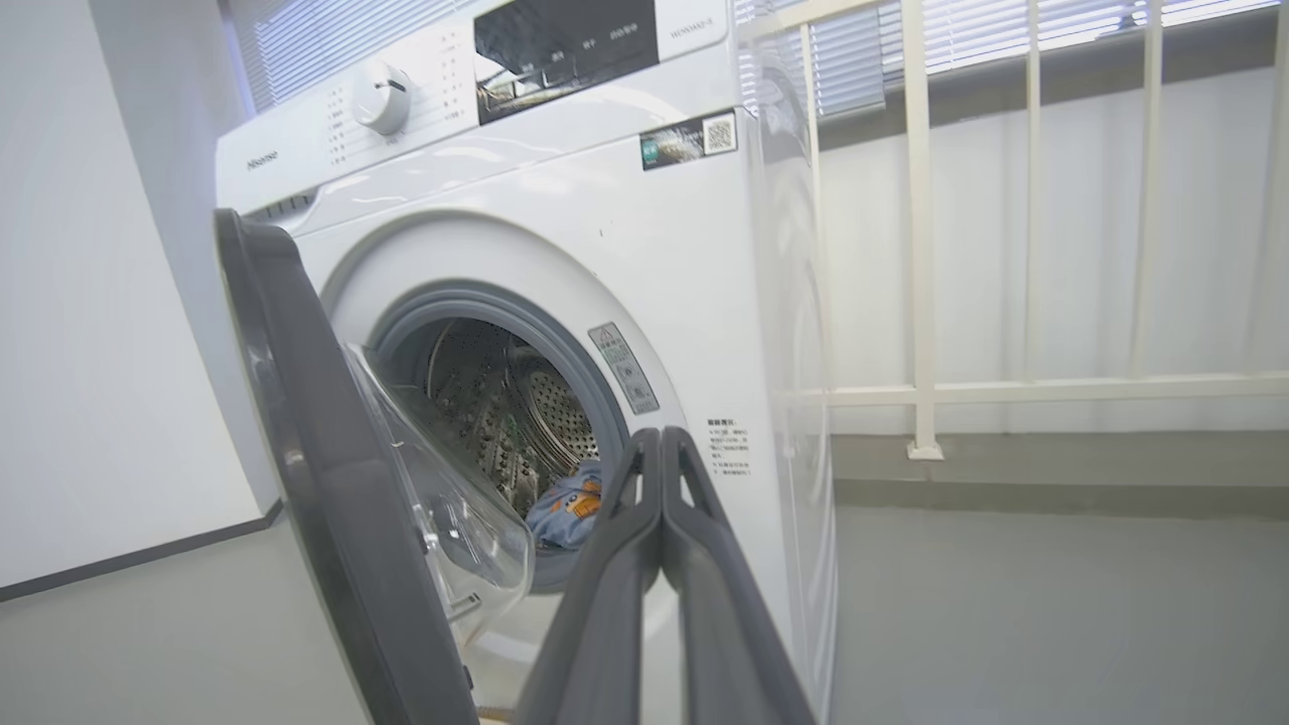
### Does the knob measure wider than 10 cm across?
no

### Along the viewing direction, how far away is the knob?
Maybe 37.5 cm.

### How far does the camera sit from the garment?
Depth: 54.5 cm.

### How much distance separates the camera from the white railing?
Looks like 103.1 cm.

